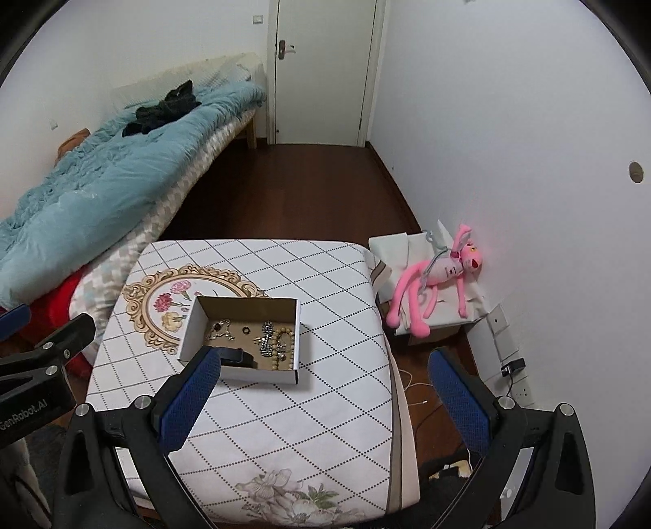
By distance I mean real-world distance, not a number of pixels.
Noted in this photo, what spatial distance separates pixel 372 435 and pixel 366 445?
0.060ft

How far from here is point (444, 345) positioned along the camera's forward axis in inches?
35.32

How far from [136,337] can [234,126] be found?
4.446ft

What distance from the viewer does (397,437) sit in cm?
32.5

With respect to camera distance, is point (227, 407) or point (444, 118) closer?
point (227, 407)

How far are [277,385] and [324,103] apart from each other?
2.236 m

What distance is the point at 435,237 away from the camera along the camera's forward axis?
926 mm

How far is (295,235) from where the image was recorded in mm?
1266

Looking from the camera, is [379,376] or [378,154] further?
[378,154]

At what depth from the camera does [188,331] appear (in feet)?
1.127

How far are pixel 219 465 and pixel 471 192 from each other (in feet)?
3.414

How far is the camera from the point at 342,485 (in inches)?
10.41

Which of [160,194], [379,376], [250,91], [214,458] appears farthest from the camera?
[250,91]

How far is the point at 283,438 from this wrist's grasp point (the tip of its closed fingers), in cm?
27.5

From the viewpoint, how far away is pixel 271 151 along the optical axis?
1.990 m

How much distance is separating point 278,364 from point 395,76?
6.053 feet

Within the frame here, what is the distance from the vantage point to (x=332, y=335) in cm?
42.9

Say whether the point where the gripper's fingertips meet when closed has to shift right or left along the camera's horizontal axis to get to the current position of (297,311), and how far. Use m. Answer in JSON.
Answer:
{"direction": "left", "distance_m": 0.040}

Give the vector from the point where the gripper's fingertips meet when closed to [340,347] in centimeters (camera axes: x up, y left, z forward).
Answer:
(-8.4, -2.8, 28.7)

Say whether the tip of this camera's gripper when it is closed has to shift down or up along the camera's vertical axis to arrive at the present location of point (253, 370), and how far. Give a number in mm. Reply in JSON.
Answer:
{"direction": "down", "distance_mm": 92}

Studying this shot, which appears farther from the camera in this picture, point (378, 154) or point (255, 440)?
point (378, 154)

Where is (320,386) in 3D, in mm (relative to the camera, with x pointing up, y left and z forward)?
(-172, 5, 369)

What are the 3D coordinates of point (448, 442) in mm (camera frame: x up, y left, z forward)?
(-567, -428, 640)

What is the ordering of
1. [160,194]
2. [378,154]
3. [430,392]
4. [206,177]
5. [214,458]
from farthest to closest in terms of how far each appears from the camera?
[378,154] > [206,177] > [430,392] > [160,194] > [214,458]

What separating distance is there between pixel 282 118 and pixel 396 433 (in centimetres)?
234.7

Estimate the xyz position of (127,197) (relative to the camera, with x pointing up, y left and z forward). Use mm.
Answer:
(211, 526, 497)

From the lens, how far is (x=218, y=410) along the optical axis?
324mm
